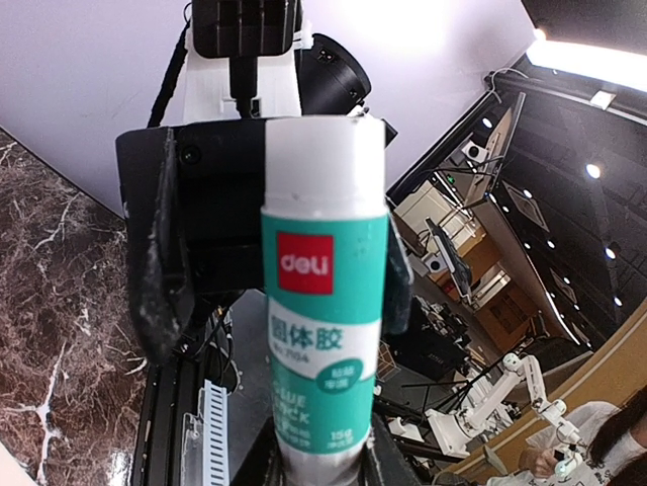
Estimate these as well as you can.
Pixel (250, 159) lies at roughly 12.4 centimeters from the camera.
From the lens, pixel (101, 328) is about 39.5 centimeters away.
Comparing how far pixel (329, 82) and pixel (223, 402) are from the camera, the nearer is pixel (329, 82).
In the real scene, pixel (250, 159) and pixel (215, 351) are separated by 48.1 centimeters, point to point.
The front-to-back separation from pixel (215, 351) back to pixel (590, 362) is 122.0 centimeters.
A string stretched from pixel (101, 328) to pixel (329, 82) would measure 41.3 centimeters.
